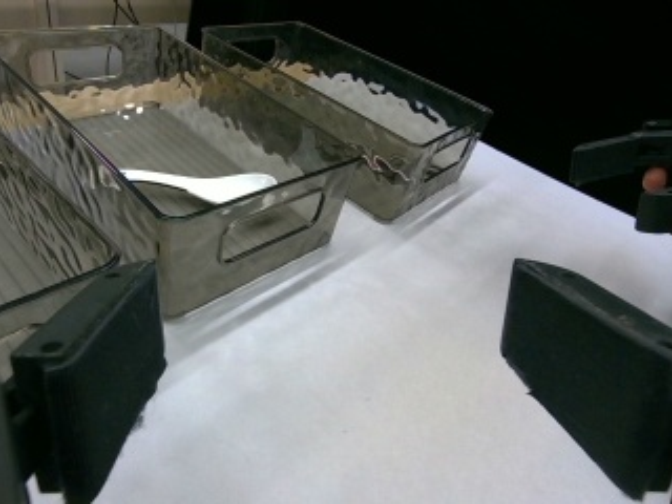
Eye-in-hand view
- From where the camera is, is pixel (110, 366) the more distant one compared to pixel (656, 316)? Yes or no?
- no
- What's the distance to pixel (406, 301) from the camera position?
- 0.327 metres
- whats closer to the camera pixel (59, 137) or pixel (406, 269)
- pixel (59, 137)
- What's the z-distance of pixel (271, 481) from the camera?
- 0.207 metres
- From where this photo was taken, how far away is pixel (211, 156)?
- 0.404 metres
